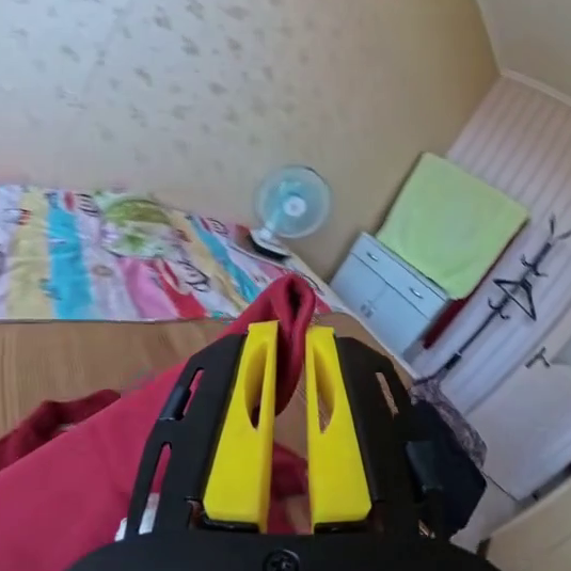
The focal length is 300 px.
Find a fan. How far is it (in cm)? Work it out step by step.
Pixel: (292, 202)
Edge pixels: (261, 185), (309, 234)
Apparent size = √((309 - 261)² + (234 - 185)²) = 69 px
Physical size ≈ 37.3 cm
Depth = focal length × physical size / apparent size = 300 × 37.3 / 69 = 162.2 cm
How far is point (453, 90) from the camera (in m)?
1.888
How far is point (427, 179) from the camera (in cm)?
228.7
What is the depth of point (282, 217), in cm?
158.1
